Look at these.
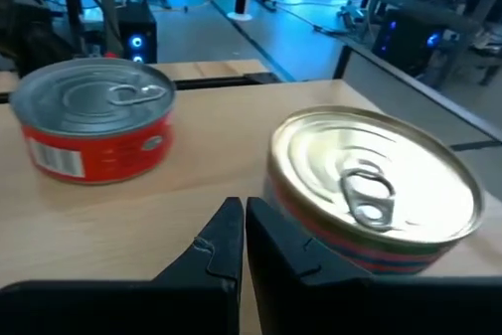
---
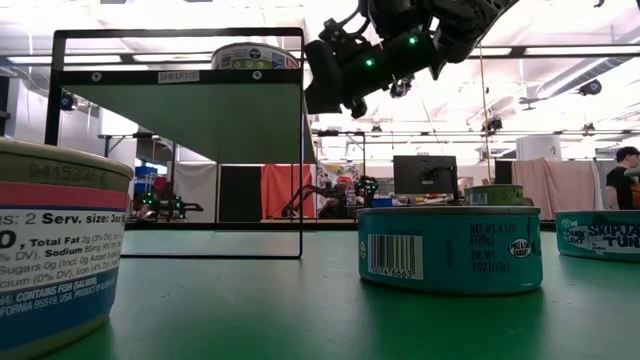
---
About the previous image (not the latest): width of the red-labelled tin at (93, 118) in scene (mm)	70
